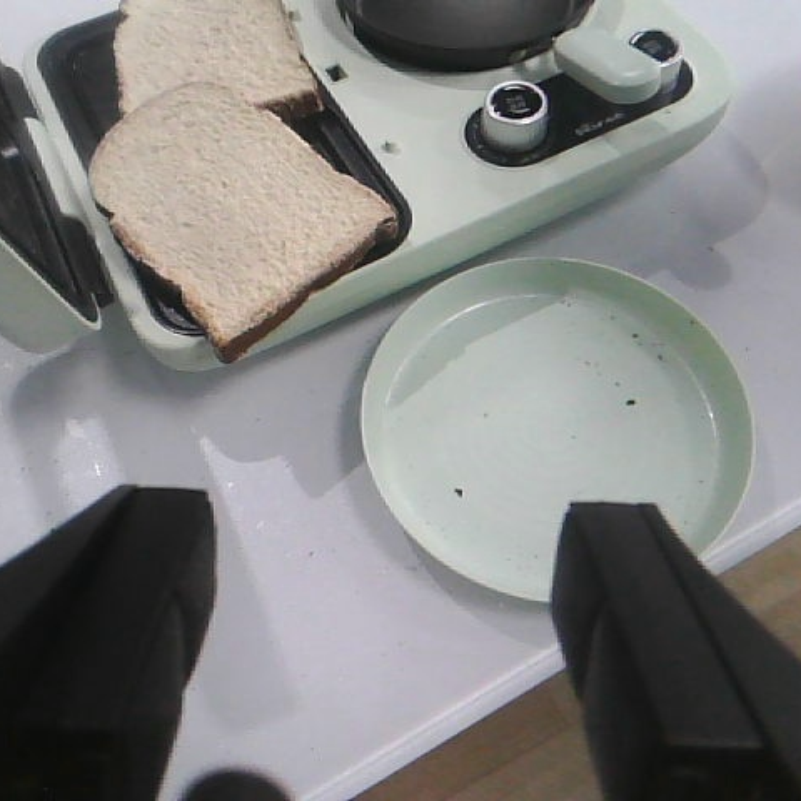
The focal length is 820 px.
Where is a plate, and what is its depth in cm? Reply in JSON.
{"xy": [541, 384], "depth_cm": 42.9}
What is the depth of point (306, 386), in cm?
43.6
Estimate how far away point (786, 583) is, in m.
1.115
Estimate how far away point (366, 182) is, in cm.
42.5
